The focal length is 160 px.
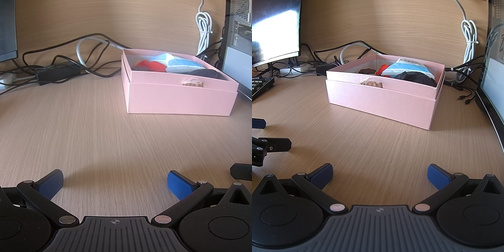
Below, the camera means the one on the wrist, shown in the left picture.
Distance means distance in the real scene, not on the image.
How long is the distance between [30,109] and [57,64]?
0.609 ft

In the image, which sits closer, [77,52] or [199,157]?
[199,157]

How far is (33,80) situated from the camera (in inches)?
14.52

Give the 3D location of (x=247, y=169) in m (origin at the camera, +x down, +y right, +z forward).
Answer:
(0.043, 0.129, 0.133)

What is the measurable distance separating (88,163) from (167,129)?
0.12m

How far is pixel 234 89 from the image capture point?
0.782 feet

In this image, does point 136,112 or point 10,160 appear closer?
point 10,160

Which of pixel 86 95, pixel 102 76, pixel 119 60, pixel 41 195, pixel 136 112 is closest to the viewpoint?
pixel 41 195

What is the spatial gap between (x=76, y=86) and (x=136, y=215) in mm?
291

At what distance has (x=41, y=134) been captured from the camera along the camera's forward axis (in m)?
0.20

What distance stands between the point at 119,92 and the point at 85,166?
0.617ft

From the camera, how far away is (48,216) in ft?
0.19

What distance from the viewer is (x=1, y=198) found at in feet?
0.20

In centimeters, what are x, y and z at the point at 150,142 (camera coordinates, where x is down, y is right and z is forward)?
(2.1, 3.0, 20.1)

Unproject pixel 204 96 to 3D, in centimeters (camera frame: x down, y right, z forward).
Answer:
(-5.0, 12.9, 24.2)

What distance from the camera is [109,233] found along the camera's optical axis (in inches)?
2.00

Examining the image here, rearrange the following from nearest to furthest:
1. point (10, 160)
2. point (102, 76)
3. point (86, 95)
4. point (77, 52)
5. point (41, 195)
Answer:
point (41, 195) < point (10, 160) < point (86, 95) < point (77, 52) < point (102, 76)

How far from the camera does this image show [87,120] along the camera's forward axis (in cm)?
23.5

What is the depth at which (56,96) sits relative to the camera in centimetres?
29.8

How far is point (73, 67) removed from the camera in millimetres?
372

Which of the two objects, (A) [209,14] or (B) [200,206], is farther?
(A) [209,14]

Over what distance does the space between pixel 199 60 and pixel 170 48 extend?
4.77 inches

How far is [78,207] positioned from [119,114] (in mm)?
155
